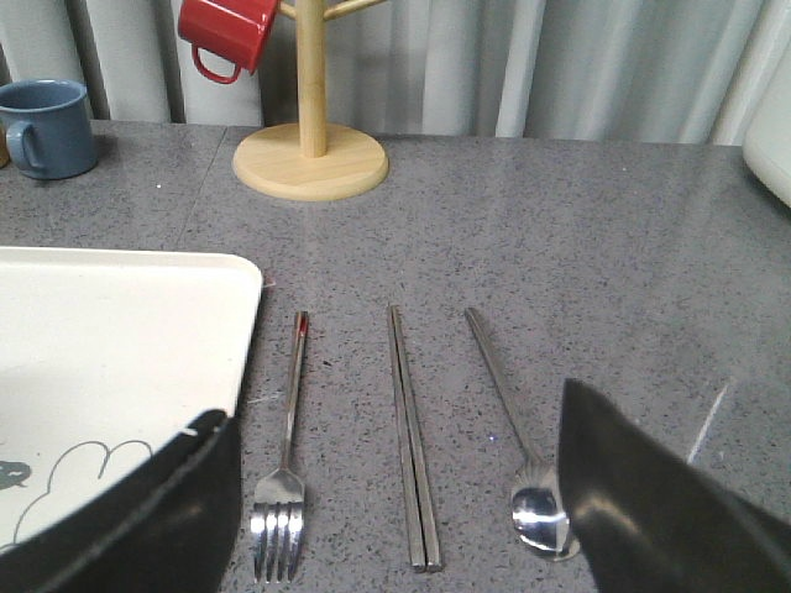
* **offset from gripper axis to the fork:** left: 6.0 centimetres, then down: 13.1 centimetres
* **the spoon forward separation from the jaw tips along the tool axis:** 20.2 centimetres
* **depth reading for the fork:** 32.6 centimetres
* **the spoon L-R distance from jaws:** right: 6.7 centimetres
